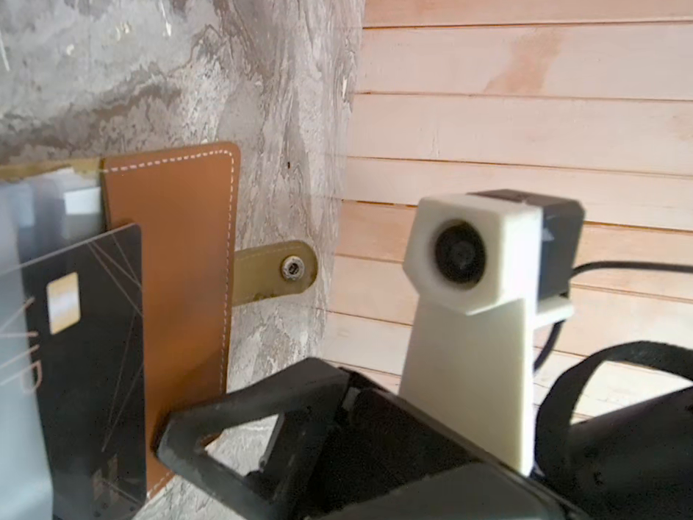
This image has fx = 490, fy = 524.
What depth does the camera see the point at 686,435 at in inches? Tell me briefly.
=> Maybe 8.1 in.
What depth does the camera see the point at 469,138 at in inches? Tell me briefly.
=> Maybe 24.5 in.
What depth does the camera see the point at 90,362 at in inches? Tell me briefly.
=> Maybe 4.2 in.
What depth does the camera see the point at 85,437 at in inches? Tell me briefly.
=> Maybe 4.3 in.
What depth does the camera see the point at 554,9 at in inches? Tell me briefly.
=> Maybe 23.3 in.
